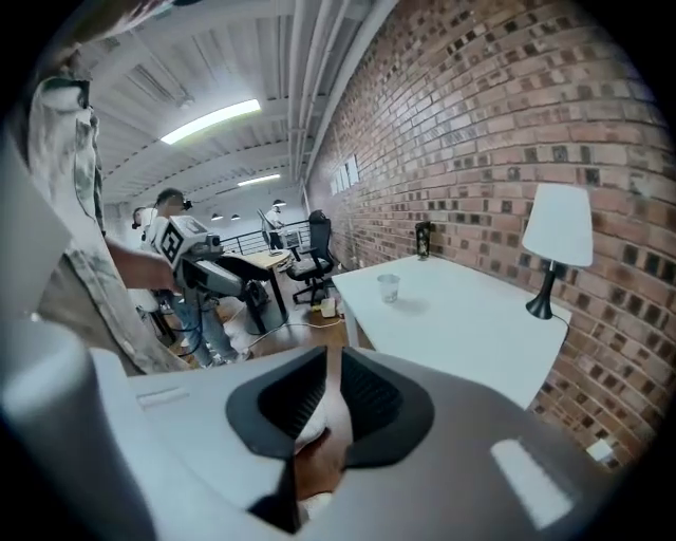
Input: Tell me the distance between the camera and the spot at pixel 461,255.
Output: 0.67 m.
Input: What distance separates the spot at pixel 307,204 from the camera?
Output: 4.51 m.
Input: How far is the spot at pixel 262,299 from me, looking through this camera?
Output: 2.20 m.
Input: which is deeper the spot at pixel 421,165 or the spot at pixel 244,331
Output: The spot at pixel 244,331.
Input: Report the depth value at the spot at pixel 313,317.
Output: 1.79 m.
